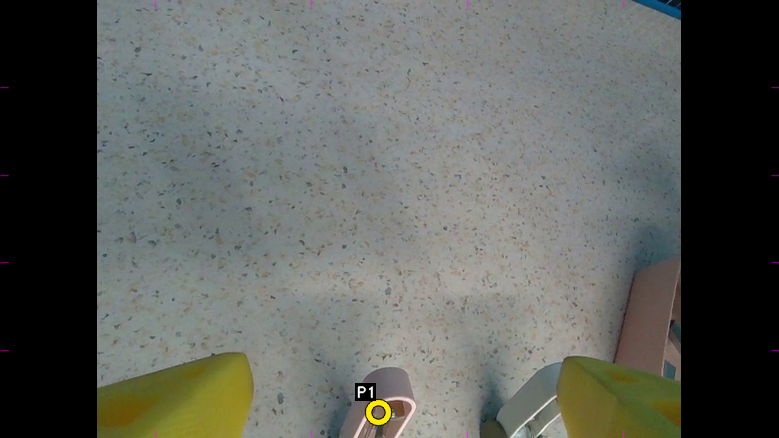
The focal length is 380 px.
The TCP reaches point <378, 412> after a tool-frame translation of 1.1 cm to the left, 6.8 cm down and 4.2 cm forward.
